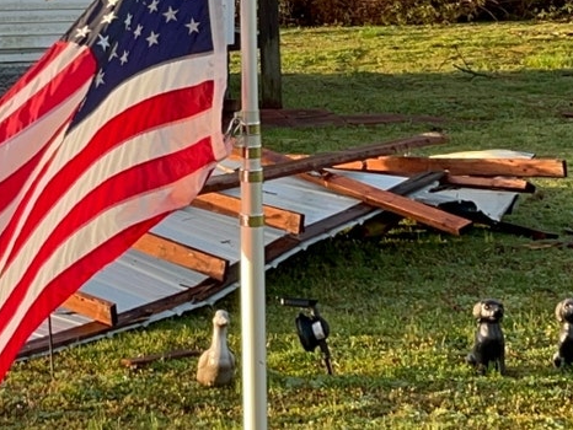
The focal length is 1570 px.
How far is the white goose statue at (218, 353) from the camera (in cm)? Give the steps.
Opposite edges: (222, 309), (214, 387)
True size ≈ 31.9 cm
Size in pixels = √((222 − 214)² + (387 − 309)²) = 78 px
Distance = focal length × true size / size in pixels = 1570 × 31.9 / 78 = 642.1 cm
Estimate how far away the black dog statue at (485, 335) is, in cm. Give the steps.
Opposite edges: (486, 298), (486, 372)
True size ≈ 30.7 cm
Size in pixels = 372 − 298 = 74 px
Distance = focal length × true size / size in pixels = 1570 × 30.7 / 74 = 651.3 cm
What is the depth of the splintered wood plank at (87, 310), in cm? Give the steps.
Opposite edges: (68, 299), (117, 318)
True size ≈ 24.1 cm
Size in pixels = √((117 − 68)² + (318 − 299)²) = 53 px
Distance = focal length × true size / size in pixels = 1570 × 24.1 / 53 = 713.9 cm
